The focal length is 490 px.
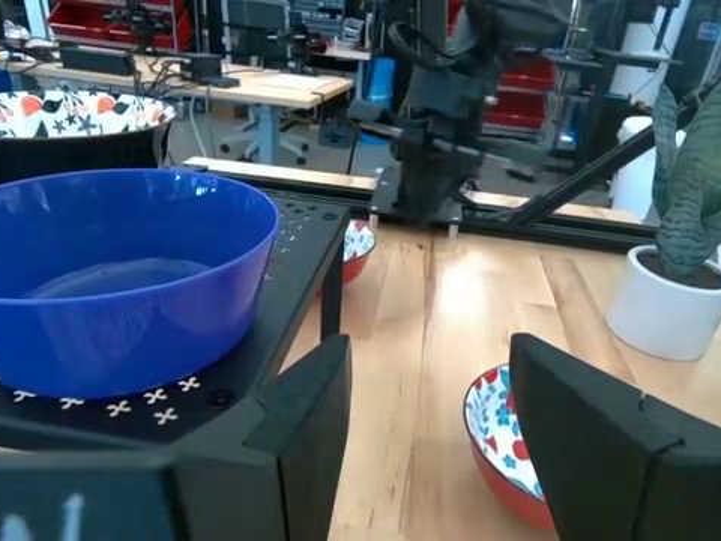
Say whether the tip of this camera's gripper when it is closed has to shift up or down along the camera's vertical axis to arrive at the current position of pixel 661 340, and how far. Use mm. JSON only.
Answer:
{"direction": "down", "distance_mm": 43}

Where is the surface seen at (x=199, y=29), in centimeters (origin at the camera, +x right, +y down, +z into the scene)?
(-116.9, -175.4, 361.0)

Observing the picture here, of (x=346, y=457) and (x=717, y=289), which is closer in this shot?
(x=346, y=457)

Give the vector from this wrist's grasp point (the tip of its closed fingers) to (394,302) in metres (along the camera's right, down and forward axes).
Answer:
(0.018, 0.012, 0.377)

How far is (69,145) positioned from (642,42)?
3969mm

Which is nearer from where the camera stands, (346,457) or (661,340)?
(346,457)

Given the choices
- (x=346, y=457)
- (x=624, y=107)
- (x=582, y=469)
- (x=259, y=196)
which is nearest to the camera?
(x=582, y=469)

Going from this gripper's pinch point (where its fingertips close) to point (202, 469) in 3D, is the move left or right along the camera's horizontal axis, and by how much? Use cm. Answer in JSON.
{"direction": "left", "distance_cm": 3.0}

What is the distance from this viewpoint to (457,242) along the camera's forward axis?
62.2 centimetres

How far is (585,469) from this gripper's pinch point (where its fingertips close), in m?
0.042

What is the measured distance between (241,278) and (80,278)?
0.098 metres

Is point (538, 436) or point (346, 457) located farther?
point (346, 457)

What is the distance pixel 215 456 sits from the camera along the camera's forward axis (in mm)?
58

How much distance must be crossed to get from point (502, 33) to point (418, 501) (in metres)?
0.346

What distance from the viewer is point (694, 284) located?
421 mm

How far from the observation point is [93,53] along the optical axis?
2.014 meters

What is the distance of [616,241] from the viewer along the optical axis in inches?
24.73

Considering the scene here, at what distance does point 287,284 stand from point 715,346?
1.467 ft

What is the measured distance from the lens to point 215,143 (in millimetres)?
3695

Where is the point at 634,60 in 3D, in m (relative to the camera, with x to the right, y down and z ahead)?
(1.845, -1.411, 3.153)

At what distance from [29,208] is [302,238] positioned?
130 millimetres

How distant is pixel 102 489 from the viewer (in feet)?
0.120

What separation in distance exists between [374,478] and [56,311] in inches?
8.96

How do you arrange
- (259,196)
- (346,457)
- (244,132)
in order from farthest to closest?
(244,132) → (346,457) → (259,196)

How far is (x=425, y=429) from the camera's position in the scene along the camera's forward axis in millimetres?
340

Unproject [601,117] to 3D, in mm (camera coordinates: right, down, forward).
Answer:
(1700, -1075, 3323)

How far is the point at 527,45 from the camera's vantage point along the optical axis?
382 mm
